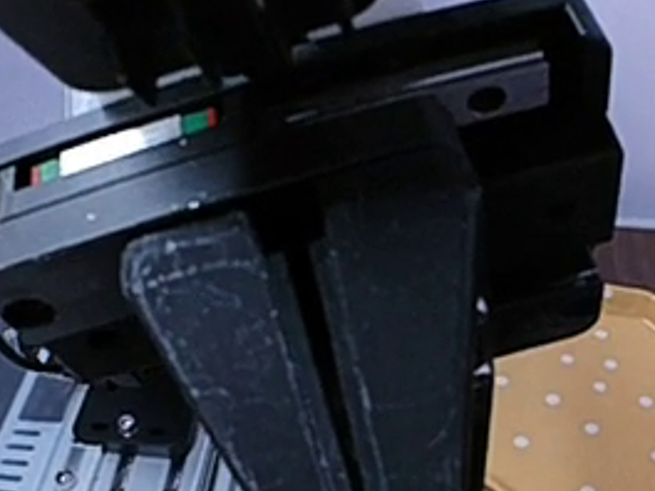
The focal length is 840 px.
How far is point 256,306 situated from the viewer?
0.103 meters

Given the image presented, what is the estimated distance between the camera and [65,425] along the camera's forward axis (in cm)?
47.1

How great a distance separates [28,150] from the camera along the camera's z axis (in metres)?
0.123

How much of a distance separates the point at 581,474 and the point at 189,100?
1.196 ft

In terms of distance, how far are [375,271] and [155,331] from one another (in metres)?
0.029

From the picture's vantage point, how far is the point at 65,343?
0.424ft

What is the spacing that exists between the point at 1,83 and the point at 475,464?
662mm

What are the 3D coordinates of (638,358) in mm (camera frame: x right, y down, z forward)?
(189, 67, 485)

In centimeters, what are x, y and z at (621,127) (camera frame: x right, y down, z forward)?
(23.3, -9.7, 64.4)

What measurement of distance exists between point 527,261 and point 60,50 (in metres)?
0.091

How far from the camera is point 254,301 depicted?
10.3 centimetres

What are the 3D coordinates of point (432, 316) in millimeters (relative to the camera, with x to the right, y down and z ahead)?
(13, 8, 100)

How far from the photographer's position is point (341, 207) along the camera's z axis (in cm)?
10.5

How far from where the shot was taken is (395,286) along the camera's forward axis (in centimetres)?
10.2

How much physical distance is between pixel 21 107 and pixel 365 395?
26.08 inches

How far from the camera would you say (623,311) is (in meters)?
0.514

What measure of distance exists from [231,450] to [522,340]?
7.2cm

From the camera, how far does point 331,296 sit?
10.3cm
